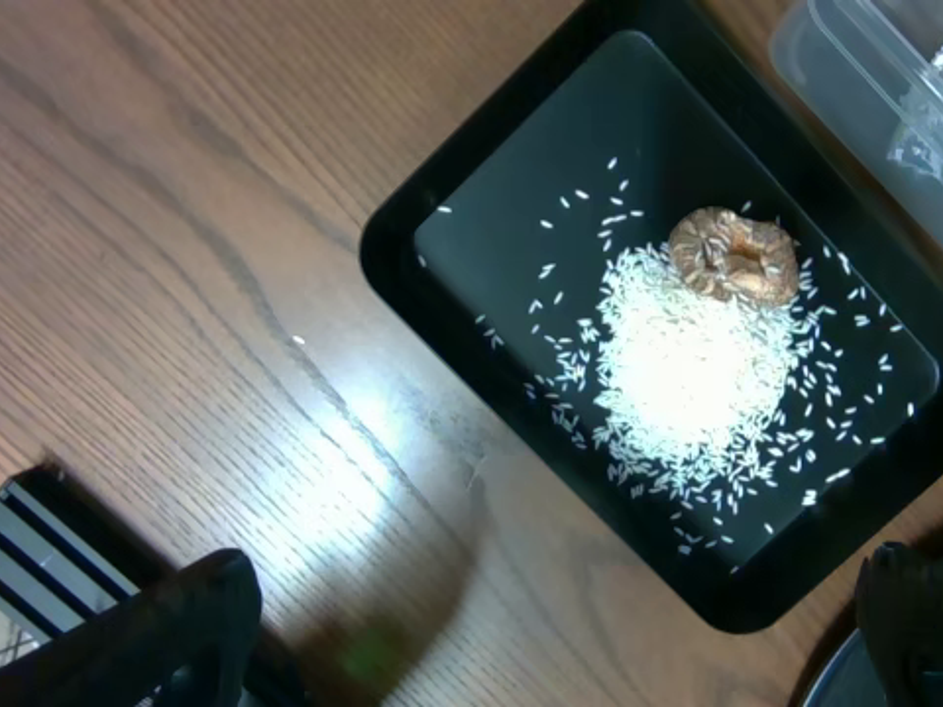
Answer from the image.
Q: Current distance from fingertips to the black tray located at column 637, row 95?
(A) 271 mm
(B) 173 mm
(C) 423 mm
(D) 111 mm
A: A
